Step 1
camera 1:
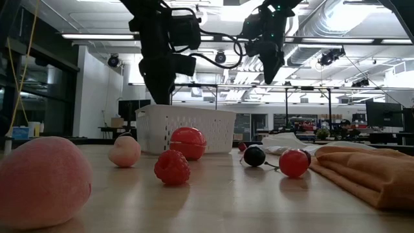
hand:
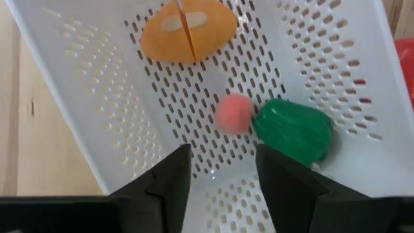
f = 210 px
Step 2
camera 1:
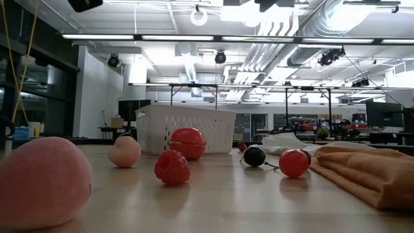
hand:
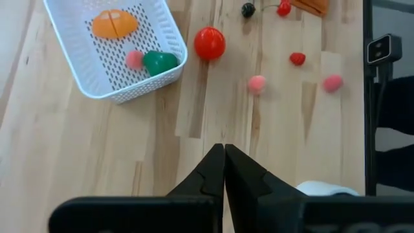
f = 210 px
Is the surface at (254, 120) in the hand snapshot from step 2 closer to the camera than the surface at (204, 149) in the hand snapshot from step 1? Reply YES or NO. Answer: NO
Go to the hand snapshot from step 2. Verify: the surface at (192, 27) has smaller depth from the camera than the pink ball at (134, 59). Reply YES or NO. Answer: NO
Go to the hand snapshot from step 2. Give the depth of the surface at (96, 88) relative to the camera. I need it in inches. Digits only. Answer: 12.5
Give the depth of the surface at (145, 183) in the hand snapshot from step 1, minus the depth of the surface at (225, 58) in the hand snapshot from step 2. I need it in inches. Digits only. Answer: -12.7
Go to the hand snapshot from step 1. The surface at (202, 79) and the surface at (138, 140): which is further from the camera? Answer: surface at (202, 79)
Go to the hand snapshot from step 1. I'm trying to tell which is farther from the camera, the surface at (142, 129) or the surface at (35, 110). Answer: surface at (35, 110)
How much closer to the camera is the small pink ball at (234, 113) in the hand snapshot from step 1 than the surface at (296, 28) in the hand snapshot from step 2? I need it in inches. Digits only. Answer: 10.3
